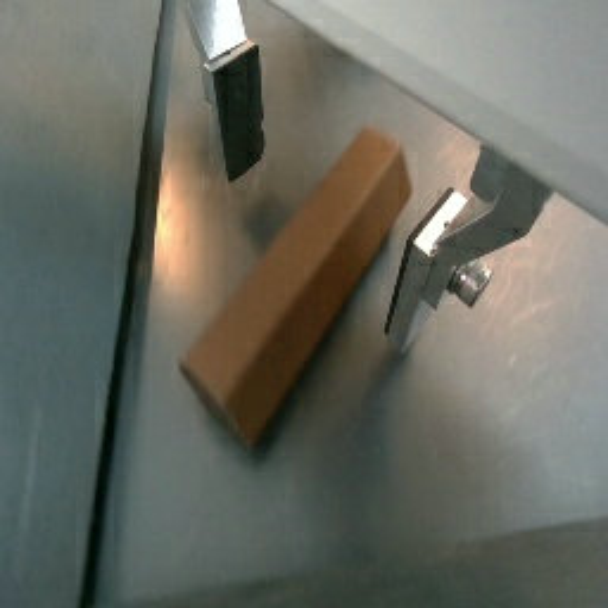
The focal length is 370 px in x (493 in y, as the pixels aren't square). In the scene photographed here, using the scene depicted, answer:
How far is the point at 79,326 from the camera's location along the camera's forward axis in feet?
0.426

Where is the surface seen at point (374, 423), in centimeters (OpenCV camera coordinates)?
(2.6, 3.1, 12.8)

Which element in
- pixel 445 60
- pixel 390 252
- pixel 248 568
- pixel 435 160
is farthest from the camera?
pixel 435 160

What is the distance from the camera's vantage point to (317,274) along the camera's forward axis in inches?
4.79

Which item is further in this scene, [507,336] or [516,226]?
[507,336]

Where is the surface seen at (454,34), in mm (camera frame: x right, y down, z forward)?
(28, -36, 65)

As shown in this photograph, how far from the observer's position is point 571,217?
16.1cm

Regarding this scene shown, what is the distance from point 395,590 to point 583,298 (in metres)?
0.113

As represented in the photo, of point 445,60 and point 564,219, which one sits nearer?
point 445,60

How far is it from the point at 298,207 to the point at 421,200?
0.057m

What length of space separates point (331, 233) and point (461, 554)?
0.276ft

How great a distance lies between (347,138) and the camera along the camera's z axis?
7.62 inches

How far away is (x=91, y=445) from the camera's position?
0.119 m

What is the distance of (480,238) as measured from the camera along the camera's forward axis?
0.310 feet

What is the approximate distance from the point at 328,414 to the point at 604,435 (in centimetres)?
9.0

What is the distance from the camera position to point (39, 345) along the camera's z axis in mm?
119

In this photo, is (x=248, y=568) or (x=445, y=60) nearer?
(x=445, y=60)

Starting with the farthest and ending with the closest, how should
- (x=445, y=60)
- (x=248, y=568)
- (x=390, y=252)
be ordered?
(x=390, y=252) → (x=248, y=568) → (x=445, y=60)

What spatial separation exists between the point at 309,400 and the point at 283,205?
0.075 metres

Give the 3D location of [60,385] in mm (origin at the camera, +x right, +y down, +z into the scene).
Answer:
(-77, 20, 119)

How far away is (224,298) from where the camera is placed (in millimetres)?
155

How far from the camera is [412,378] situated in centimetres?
13.4

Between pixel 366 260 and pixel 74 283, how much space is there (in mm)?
108
